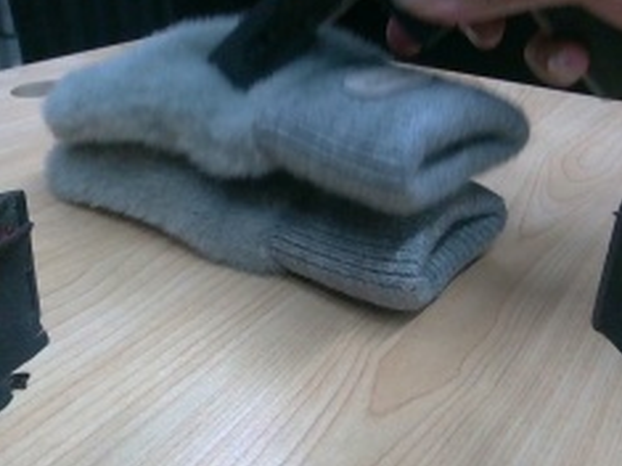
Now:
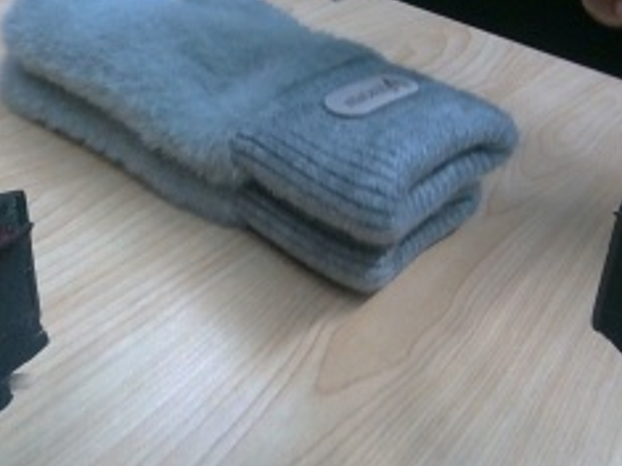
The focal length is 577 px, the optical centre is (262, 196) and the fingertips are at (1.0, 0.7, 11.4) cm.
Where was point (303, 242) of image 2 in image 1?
[338, 268]
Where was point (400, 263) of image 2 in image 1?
[437, 281]
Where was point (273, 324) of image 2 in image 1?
[322, 355]
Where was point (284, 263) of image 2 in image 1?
[326, 300]
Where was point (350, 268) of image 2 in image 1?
[387, 283]
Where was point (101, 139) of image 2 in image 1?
[142, 209]
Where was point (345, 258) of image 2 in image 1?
[380, 273]
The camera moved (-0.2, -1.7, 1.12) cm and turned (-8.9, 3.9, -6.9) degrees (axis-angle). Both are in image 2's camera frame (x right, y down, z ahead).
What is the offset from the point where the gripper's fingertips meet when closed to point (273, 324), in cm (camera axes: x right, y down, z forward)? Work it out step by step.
Same point in image 1: (322, 355)
Lens distortion: small
With the camera's turn undone = (322, 355) rotated by (8.9, -3.9, 6.9) degrees = (268, 265)
Parallax in y = 265 - 324 = -59 px
Pixels from centre = 265 - 196 = 69 px
Depth = (focal length × move down - pixels from centre × move ahead) / parallax = (577 × (-1.7) - 69 × 1.12) / (-59) = (-980.9 - 77.28) / (-59) = -1058.18 / (-59) = 17.9 cm
Right of the camera = (x - centre x) × depth / focal length = (273 - 262) × 17.9 / 577 = 0.3 cm
Down from the camera = (y - centre y) × depth / focal length = (324 - 196) × 17.9 / 577 = 4.0 cm
Offset = (right, down, depth) - fingertips = (0.3, 4.0, 17.9) - (1.0, 0.7, 11.4) = (-0.7, 3.3, 6.5) cm
If I closed now, would that point be between the fingertips? no
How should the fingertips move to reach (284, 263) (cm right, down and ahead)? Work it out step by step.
Same point in image 1: (326, 300)
Lens distortion: small
With the camera's turn undone = (326, 300) rotated by (8.9, -3.9, 6.9) degrees = (278, 214)
Parallax in y = 214 - 263 = -49 px
Pixels from centre = 214 - 196 = 18 px
Depth = (focal length × move down - pixels from centre × move ahead) / parallax = (577 × (-1.7) - 18 × 1.12) / (-49) = (-980.9 - 20.16) / (-49) = -1001.06 / (-49) = 20.4 cm
Right of the camera = (x - centre x) × depth / focal length = (284 - 262) × 20.4 / 577 = 0.8 cm
Down from the camera = (y - centre y) × depth / focal length = (263 - 196) × 20.4 / 577 = 2.4 cm
Offset = (right, down, depth) - fingertips = (0.8, 2.4, 20.4) - (1.0, 0.7, 11.4) = (-0.2, 1.7, 9.0) cm
If I closed now, would that point be between the fingertips? no
